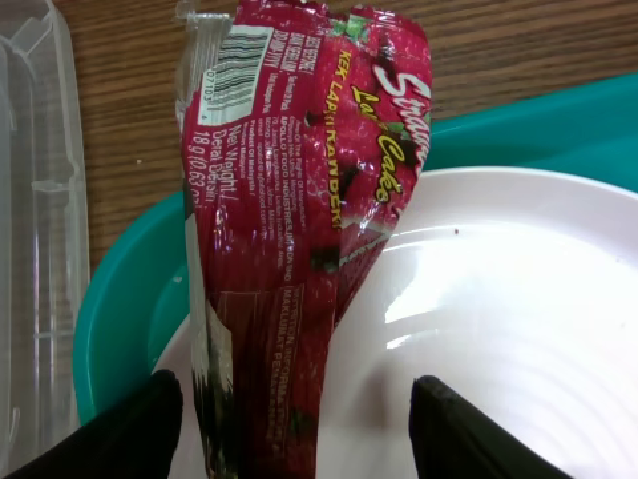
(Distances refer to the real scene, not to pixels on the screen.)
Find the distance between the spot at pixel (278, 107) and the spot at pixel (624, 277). around 9.6cm
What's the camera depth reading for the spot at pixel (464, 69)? around 13.9cm
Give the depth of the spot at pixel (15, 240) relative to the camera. around 13.4cm
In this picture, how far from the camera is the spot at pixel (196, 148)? around 10.0cm
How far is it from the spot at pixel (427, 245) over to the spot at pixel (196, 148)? around 6.5cm
